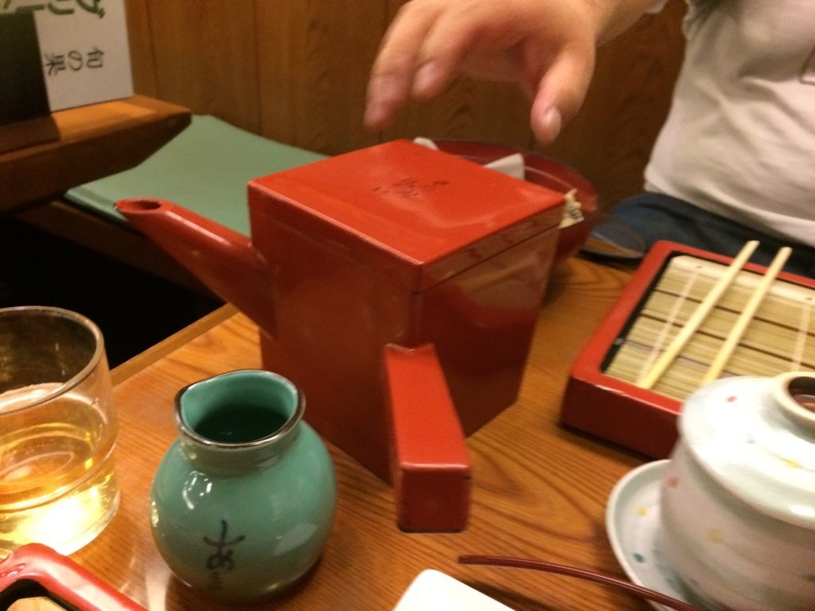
Prompt: How wide does the hand have to open to take the teapot spout at (208, 254)?
Response: Around 0.030 m across.

Prompt: whats closer to the camera the teapot spout at (208, 254) or the green ceramic sake bottle at (243, 488)
Response: That's the green ceramic sake bottle.

Prompt: Do you think the wooden chopstick at (697, 316) or the teapot handle at (425, 443) is closer to the camera?
Response: That would be the teapot handle.

Prompt: Ignore everything else; how wide is the red lacquer teapot at (384, 303)?
Response: I'd estimate 0.143 m.

Prompt: Is the green ceramic sake bottle at (243, 488)'s width under 0.05 m?
Response: No.

Prompt: how far away is the red lacquer teapot at (384, 303) from the camera in this shot
Response: Roughly 0.460 m.

Prompt: For a 0.01 m opening, is the teapot handle at (425, 443) narrow enough?
Response: No.

